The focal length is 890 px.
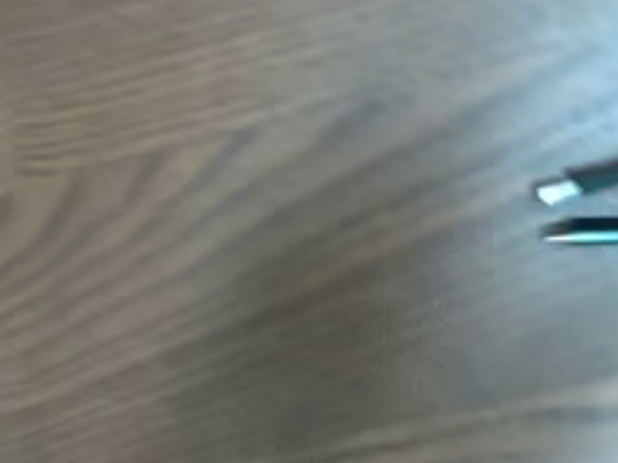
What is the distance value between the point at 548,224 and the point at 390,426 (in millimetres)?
95

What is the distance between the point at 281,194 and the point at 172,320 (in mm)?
63

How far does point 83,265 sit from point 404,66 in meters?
0.14

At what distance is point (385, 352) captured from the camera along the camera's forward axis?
1.076 feet

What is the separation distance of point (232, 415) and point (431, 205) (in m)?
0.11

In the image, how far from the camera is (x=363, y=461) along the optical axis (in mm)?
331

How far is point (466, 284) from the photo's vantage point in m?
0.32

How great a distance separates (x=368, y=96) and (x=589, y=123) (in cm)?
8.1

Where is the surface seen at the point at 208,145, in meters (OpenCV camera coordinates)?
(-0.036, -0.032, 0.340)

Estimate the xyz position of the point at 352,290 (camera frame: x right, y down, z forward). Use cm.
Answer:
(1.7, 2.2, 33.0)

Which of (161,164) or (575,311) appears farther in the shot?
(161,164)

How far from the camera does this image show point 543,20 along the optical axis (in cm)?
31.2

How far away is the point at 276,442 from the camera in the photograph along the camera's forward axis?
33.8 centimetres

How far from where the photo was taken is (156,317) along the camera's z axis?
0.35 metres

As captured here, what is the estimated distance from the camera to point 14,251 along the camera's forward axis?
1.171 ft

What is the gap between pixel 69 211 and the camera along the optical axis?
1.154 feet

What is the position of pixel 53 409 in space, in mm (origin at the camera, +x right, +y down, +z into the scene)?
(-96, 69, 356)

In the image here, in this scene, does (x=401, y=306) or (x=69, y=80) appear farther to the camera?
(x=69, y=80)

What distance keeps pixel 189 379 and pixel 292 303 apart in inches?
1.95

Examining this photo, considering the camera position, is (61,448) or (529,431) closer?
(529,431)

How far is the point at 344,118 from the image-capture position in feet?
1.08
